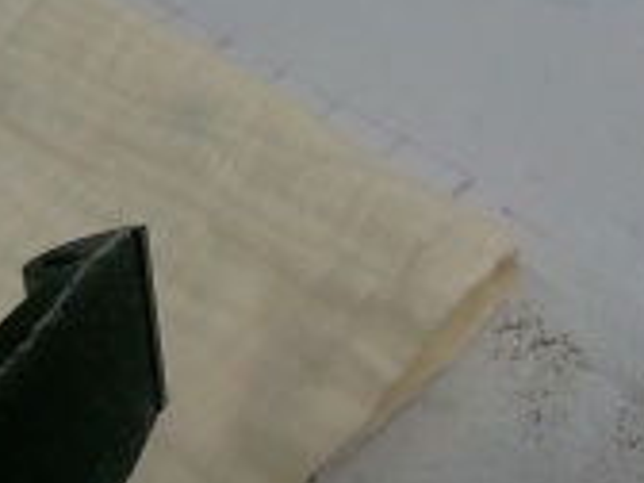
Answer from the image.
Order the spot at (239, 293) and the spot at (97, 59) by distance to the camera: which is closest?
the spot at (239, 293)

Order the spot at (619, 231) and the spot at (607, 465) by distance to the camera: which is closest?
the spot at (607, 465)

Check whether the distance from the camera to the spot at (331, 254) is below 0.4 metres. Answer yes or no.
yes

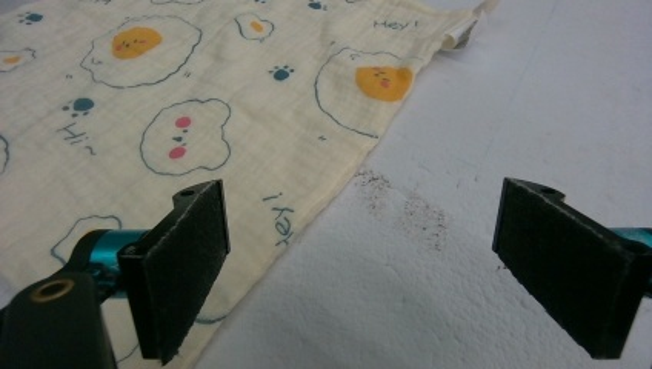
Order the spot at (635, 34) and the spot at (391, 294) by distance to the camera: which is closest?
the spot at (391, 294)

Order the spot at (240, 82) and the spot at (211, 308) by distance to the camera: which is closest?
the spot at (211, 308)

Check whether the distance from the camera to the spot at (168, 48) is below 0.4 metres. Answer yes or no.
yes

